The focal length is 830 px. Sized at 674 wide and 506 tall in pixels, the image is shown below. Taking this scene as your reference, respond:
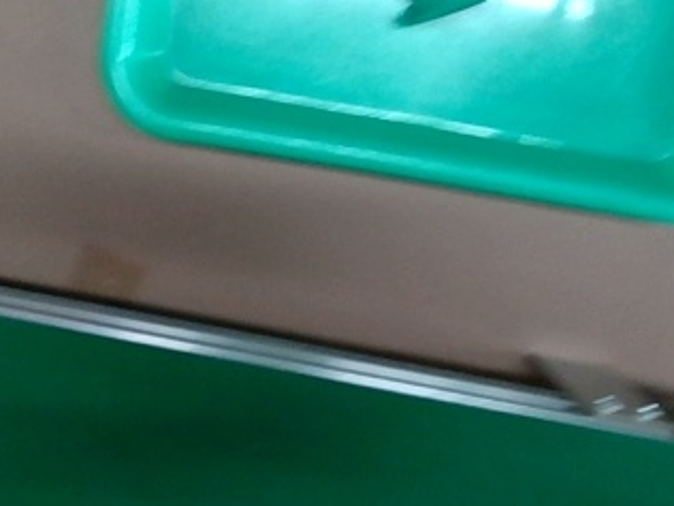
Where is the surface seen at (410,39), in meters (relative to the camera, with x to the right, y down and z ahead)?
(0.028, -0.084, 0.340)

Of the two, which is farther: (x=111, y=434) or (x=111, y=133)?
(x=111, y=133)

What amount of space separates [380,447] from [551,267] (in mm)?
116

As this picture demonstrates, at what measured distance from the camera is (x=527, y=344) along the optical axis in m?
0.37

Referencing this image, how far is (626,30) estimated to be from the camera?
34.4cm

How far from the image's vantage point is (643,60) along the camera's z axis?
13.63 inches

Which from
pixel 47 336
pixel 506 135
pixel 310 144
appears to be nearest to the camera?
pixel 47 336

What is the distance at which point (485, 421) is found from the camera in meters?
0.30

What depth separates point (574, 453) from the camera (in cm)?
30.2

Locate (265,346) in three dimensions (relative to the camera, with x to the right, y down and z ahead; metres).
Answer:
(-0.027, 0.035, 0.304)

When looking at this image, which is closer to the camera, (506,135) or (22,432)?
(22,432)

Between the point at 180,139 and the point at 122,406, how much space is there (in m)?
0.11

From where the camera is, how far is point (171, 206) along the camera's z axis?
1.141 ft

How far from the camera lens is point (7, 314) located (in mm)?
281

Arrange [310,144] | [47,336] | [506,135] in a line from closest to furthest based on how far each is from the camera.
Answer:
1. [47,336]
2. [310,144]
3. [506,135]

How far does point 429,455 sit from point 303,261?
0.333 feet

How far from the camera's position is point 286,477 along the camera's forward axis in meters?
0.30

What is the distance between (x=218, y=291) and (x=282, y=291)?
2.8 centimetres

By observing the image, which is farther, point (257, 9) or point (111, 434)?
point (257, 9)

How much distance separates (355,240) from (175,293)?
0.08 meters

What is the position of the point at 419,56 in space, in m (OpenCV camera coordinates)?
(0.031, -0.078, 0.341)

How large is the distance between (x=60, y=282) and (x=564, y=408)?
212mm

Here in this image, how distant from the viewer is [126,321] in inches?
11.76
